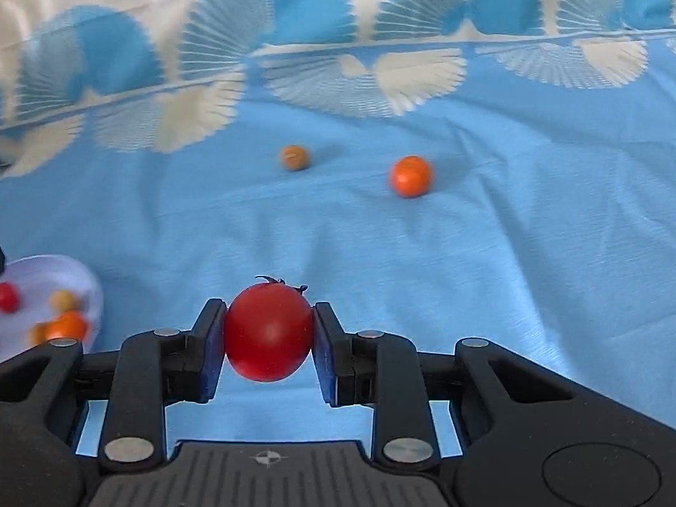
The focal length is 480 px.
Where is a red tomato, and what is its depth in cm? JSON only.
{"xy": [269, 321], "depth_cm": 12.3}
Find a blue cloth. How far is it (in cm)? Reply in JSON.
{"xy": [599, 232], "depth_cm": 31.9}
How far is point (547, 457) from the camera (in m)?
0.05
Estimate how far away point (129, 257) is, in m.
0.44
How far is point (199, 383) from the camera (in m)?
0.10
